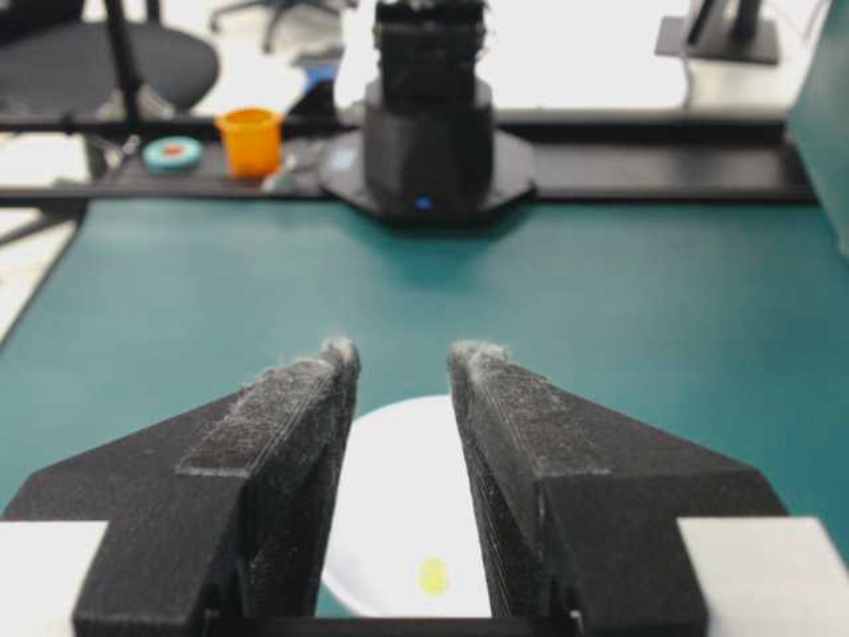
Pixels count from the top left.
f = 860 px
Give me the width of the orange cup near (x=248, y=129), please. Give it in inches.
Approximately 2.1in.

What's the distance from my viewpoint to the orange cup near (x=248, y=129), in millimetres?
Approximately 826mm.

